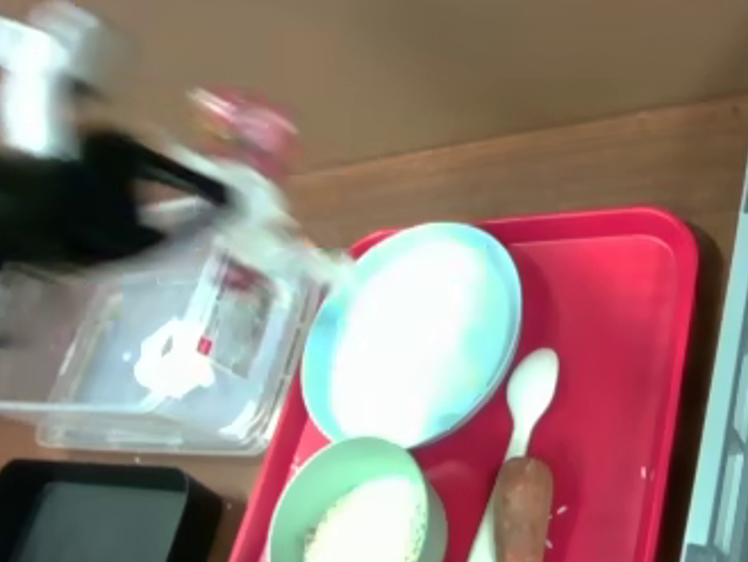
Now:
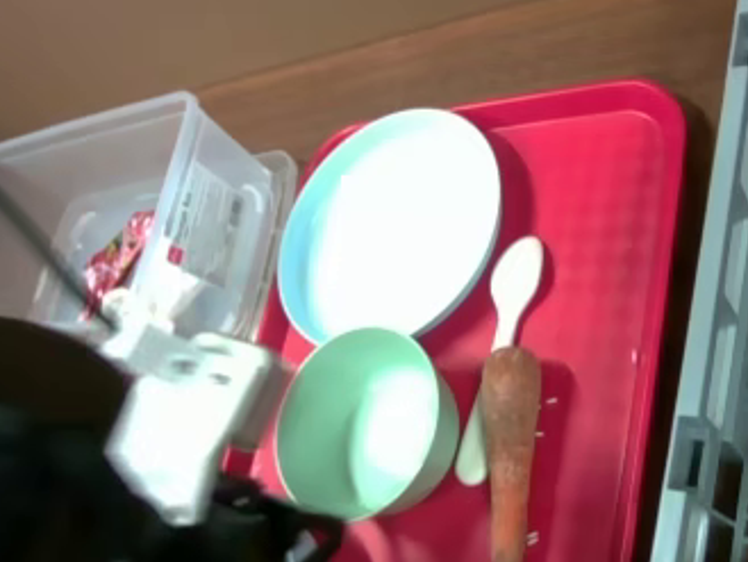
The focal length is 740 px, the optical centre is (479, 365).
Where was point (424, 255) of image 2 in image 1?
[442, 360]
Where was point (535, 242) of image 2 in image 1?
[551, 354]
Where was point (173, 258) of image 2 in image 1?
[203, 348]
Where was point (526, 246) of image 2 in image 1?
[542, 358]
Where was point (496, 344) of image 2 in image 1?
[510, 453]
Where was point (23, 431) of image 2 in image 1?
moved
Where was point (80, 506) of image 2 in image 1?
moved
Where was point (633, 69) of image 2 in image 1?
[649, 197]
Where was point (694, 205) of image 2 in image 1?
[704, 329]
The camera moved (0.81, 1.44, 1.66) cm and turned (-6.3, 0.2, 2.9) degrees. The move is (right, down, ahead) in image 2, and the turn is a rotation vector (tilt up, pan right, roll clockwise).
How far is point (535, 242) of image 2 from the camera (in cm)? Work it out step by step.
Match in image 1: (551, 354)
Lens distortion: small
Corrected for the turn = (551, 354) rotated by (6.3, -0.2, -2.9) degrees = (546, 269)
Shift in y = 269 - 242 = 27 px
Pixels from centre = 269 - 365 = -96 px
Depth = (focal length · move down - pixels from centre · move ahead) / shift = (740 · 1.44 - (-96) · 1.66) / 27 = (1065.6 - (-159.36)) / 27 = 1224.96 / 27 = 45.4 cm
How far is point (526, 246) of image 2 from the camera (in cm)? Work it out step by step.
Match in image 1: (542, 358)
Lens distortion: small
Corrected for the turn = (542, 358) rotated by (6.3, -0.2, -2.9) degrees = (537, 273)
Shift in y = 273 - 246 = 27 px
Pixels from centre = 273 - 365 = -92 px
Depth = (focal length · move down - pixels from centre · move ahead) / shift = (740 · 1.44 - (-92) · 1.66) / 27 = (1065.6 - (-152.72)) / 27 = 1218.32 / 27 = 45.1 cm
